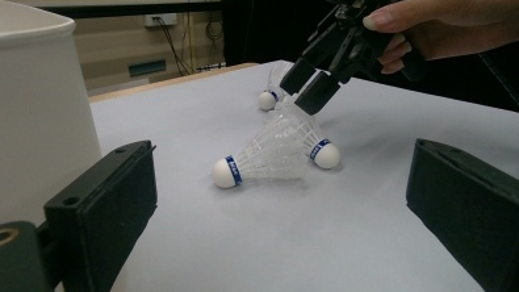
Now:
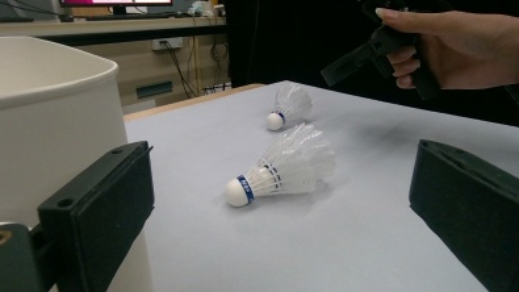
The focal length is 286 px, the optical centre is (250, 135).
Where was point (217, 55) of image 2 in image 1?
[212, 34]
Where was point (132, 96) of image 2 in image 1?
[124, 74]
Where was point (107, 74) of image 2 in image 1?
[57, 28]
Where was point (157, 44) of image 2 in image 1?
[149, 20]
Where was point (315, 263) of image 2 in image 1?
[303, 247]
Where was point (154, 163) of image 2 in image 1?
hidden
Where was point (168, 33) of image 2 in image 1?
[161, 8]
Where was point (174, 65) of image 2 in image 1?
[167, 42]
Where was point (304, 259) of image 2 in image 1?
[291, 243]
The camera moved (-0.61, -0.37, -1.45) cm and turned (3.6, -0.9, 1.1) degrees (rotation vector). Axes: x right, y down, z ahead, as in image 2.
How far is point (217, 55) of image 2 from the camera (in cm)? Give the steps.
In image 1: (212, 34)
Lens distortion: small
Corrected for the turn = (212, 34) rotated by (-3.6, 0.9, -1.1) degrees = (216, 55)
Parallax in x = 216 - 217 = -1 px, too small to triangulate
Depth ≈ 174.2 cm
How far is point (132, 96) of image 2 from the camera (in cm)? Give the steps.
In image 1: (124, 74)
Lens distortion: small
Corrected for the turn = (124, 74) rotated by (-3.6, 0.9, -1.1) degrees = (130, 95)
Parallax in x = 130 - 132 = -2 px, too small to triangulate
Depth ≈ 149.2 cm
